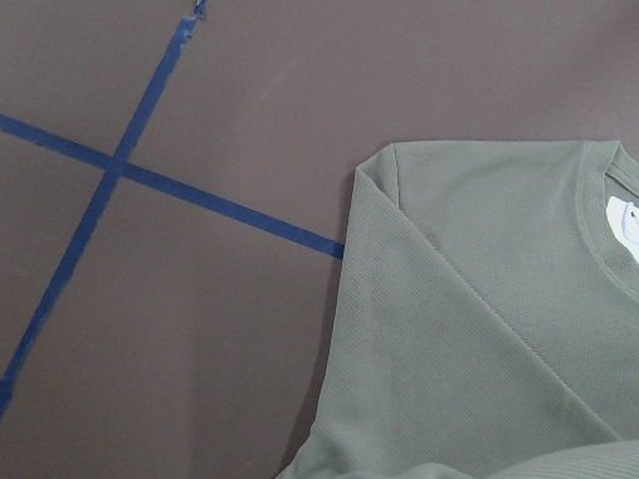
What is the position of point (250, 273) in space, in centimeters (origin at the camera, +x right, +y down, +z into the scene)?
(-4.2, 2.1, 36.3)

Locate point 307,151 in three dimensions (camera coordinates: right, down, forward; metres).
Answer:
(-0.008, -0.058, 0.388)

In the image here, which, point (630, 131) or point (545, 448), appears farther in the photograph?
point (630, 131)

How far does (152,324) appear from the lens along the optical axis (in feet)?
1.141

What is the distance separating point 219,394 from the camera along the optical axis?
0.343 metres

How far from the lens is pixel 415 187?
0.391 meters

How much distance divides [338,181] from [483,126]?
114 mm

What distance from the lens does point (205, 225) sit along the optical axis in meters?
0.366

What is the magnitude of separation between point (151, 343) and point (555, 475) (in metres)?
0.228

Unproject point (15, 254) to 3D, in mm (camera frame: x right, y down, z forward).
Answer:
(-177, 9, 347)

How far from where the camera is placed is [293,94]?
15.65 inches

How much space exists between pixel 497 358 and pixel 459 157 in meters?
0.138

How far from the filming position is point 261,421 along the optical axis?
1.119ft

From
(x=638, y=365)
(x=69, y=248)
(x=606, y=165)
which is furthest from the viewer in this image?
(x=606, y=165)

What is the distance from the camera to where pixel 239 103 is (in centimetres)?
39.1

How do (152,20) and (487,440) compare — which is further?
(152,20)

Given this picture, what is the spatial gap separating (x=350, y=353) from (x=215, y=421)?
0.289 ft

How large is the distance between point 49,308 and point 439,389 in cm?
23.7

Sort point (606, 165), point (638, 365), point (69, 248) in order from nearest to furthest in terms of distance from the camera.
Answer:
point (69, 248) → point (638, 365) → point (606, 165)

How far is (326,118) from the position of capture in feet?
1.301

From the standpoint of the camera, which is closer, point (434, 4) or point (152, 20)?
point (152, 20)

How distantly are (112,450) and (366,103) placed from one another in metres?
0.268

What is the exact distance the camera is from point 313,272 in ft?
1.208
